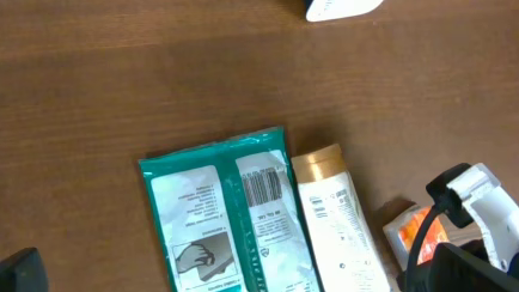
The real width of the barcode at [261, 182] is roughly 3.5 centimeters.
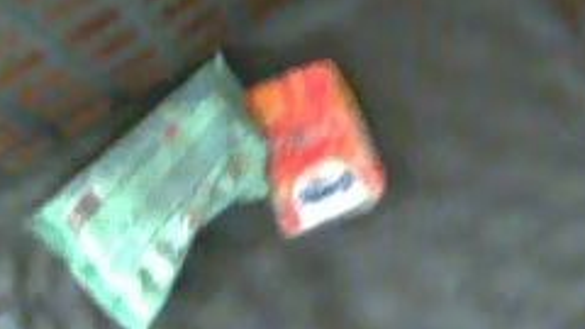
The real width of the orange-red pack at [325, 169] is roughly 5.1 centimeters.
